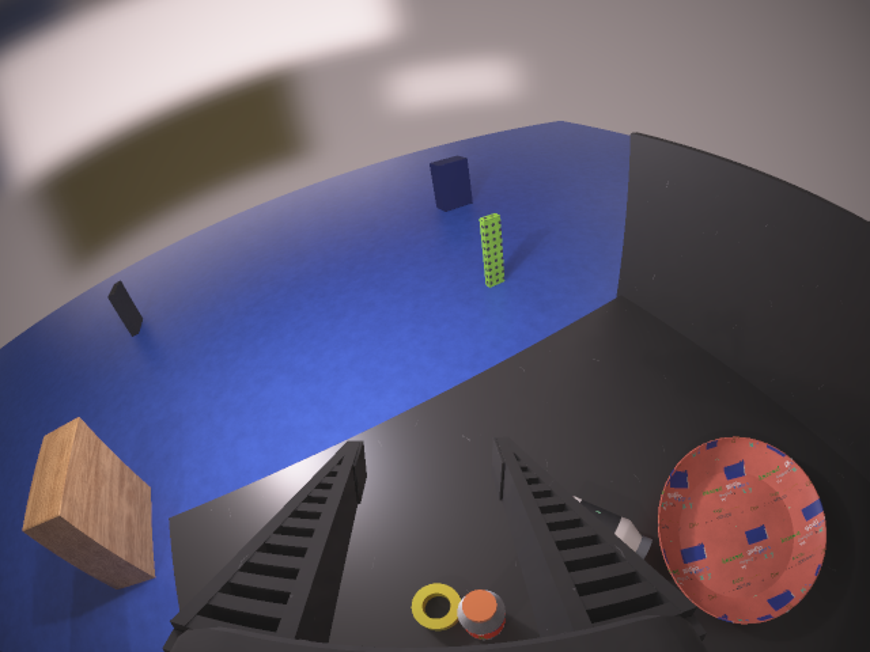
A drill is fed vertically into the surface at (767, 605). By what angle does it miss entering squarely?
34°.

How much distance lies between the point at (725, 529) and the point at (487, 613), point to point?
338 millimeters.

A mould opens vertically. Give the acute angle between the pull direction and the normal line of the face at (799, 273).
90°.

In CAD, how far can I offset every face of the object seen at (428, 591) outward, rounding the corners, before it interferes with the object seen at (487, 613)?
5 millimeters.

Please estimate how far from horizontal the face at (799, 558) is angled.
31°.

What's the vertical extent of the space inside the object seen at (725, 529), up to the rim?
30 millimeters.

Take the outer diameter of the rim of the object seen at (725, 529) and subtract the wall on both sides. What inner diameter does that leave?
261 millimeters.

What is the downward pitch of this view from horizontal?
38°.

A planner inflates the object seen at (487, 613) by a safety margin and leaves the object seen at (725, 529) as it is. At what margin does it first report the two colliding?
188 millimeters.

